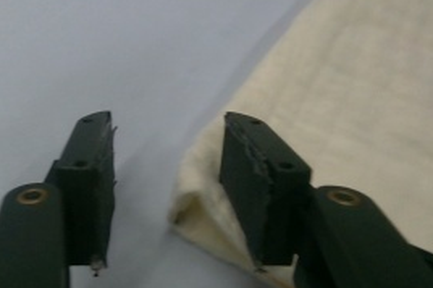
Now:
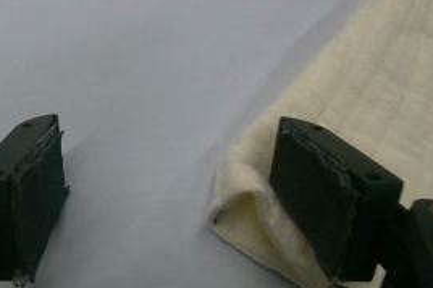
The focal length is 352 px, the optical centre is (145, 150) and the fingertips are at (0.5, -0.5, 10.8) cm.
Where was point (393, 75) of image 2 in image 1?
[339, 67]
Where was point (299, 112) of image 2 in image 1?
[251, 110]
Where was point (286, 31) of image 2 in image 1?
[248, 35]
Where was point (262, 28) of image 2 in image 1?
[225, 34]
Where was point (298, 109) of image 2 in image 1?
[249, 107]
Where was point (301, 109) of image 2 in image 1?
[252, 107]
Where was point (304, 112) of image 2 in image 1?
[256, 110]
